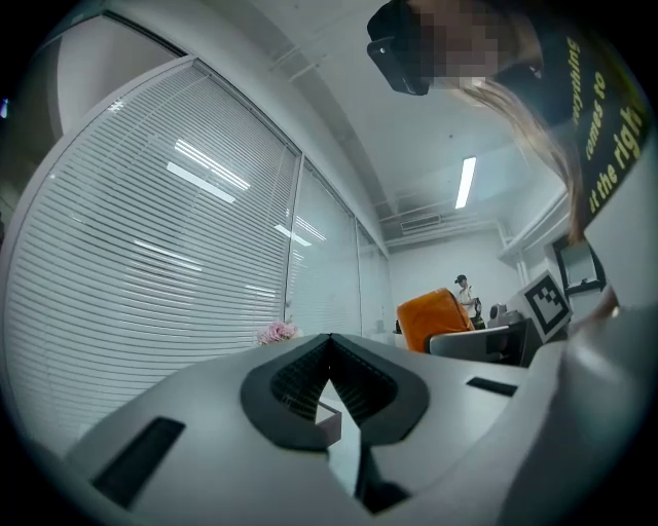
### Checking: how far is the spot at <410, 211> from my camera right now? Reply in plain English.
Around 3.12 meters.

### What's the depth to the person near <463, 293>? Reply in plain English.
Its depth is about 2.70 meters.

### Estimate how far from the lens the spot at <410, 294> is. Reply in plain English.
Approximately 3.37 meters.

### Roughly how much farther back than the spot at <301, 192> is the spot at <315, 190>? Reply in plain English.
Around 0.17 meters deeper.

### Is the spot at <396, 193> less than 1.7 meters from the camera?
No

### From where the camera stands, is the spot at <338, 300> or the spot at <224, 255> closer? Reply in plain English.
The spot at <224, 255> is nearer the lens.

